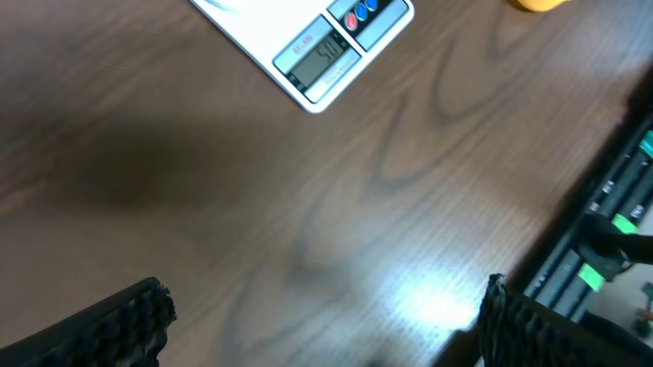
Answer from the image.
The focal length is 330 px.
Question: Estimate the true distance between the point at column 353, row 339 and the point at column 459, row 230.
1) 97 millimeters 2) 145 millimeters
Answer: 2

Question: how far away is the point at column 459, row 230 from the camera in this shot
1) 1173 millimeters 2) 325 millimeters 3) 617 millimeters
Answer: 2

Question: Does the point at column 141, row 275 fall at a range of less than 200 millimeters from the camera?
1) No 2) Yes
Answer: 1

